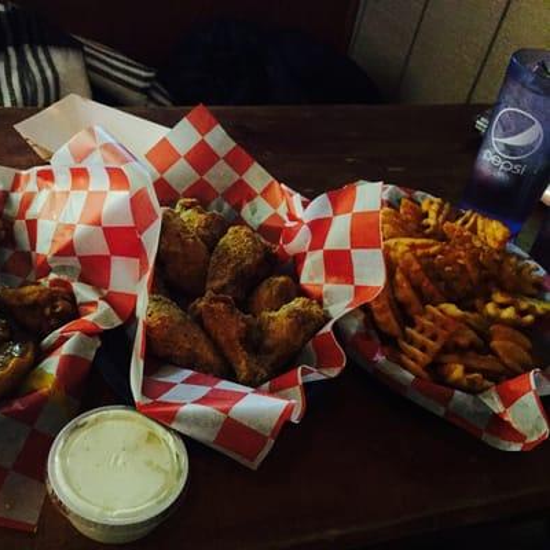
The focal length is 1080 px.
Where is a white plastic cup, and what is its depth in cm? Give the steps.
Pixel: (116, 473)
Endpoints: (47, 472), (187, 475)
Size in the image = sqrt((187 - 47)**2 + (475 - 472)**2) = 140 px
Real size ~ 7.3 cm
Depth = focal length * real size / size in the image = 1080 * 7.3 / 140 = 56.3 cm
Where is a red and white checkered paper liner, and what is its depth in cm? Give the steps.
Pixel: (301, 238)
Endpoints: (235, 458), (271, 178)
Size in the image = sqrt((271 - 235)**2 + (458 - 178)**2) = 282 px
Real size ~ 17.9 cm
Depth = focal length * real size / size in the image = 1080 * 17.9 / 282 = 68.6 cm
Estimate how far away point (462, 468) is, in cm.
62.8
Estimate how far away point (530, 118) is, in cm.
74.4
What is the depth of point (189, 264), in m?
0.701
